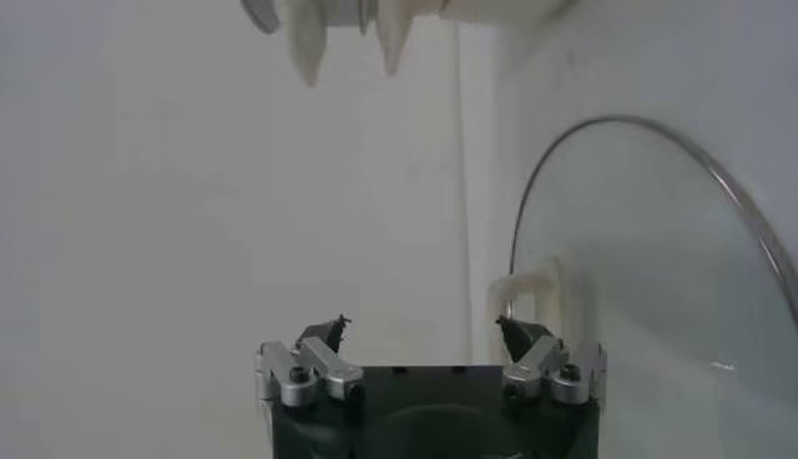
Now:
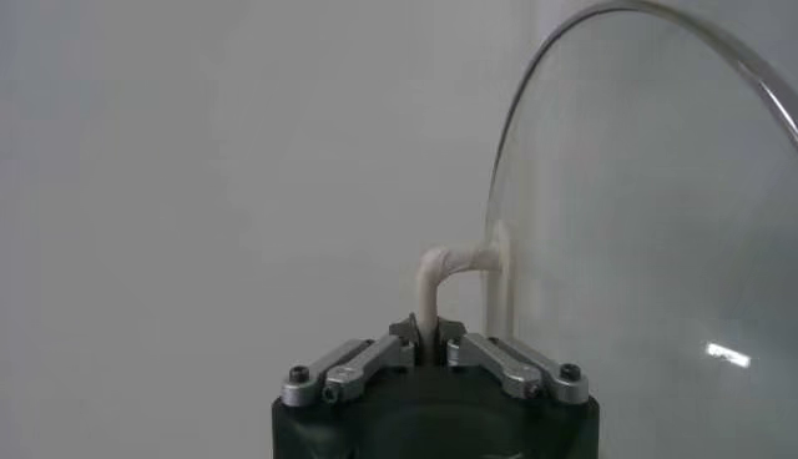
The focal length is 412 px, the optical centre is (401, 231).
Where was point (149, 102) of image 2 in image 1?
[96, 200]
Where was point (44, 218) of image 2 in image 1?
out of view
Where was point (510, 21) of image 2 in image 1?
[422, 119]
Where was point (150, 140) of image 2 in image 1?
[96, 234]
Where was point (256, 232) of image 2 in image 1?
[200, 314]
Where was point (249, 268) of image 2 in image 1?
[193, 350]
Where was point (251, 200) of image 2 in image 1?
[195, 284]
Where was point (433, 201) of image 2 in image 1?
[366, 274]
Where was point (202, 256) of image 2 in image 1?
[146, 341]
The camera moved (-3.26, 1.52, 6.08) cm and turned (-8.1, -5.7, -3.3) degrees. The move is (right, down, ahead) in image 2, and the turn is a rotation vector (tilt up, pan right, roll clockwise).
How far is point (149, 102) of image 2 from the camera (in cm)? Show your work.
Same point in image 1: (96, 200)
Lens distortion: small
Corrected for the turn = (96, 200) rotated by (8.1, 5.7, 3.3) degrees = (153, 129)
Parallax in y = 129 − 102 = 27 px
Pixels from centre = 129 − 231 = -102 px
Depth = (focal length × move down − pixels from centre × move ahead) / parallax = (412 × 1.52 − (-102) × 6.08) / 27 = (626.24 − (-620.16)) / 27 = 1246.4 / 27 = 46.2 cm
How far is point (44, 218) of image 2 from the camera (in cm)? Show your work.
Same point in image 1: out of view, so can't triangulate
Depth by eye ≈ 46.8 cm
